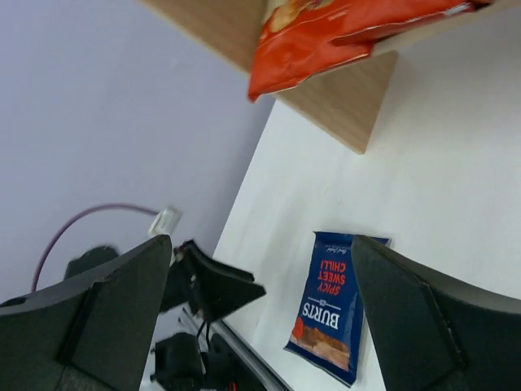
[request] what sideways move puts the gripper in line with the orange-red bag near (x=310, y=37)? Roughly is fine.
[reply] Right by 5 centimeters
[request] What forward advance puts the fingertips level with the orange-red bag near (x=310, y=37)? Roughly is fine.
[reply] About 24 centimeters
